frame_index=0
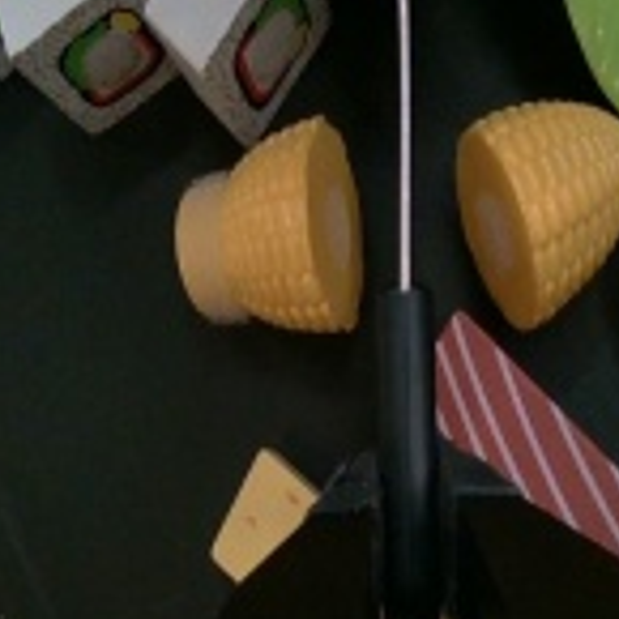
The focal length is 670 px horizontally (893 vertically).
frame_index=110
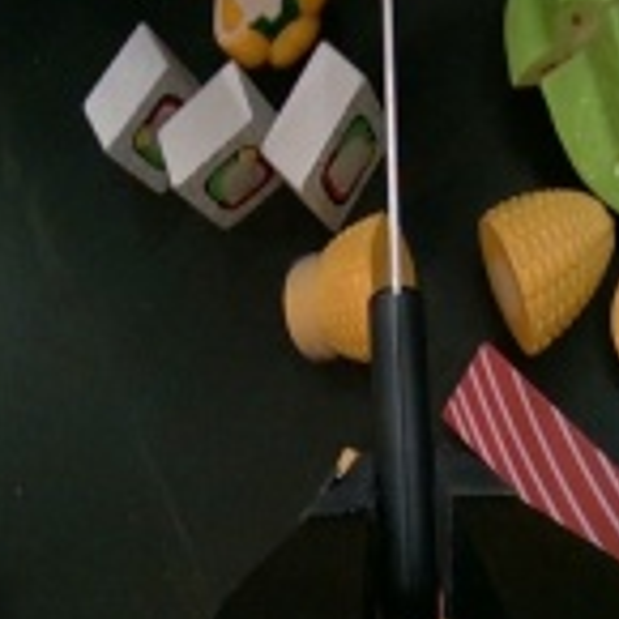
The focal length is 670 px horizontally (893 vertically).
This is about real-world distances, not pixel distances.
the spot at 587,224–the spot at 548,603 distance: 15 cm
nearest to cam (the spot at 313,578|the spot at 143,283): the spot at 313,578
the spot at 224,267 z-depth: 29 cm
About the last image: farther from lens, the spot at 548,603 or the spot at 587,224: the spot at 587,224
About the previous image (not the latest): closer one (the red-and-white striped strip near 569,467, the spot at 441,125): the red-and-white striped strip near 569,467
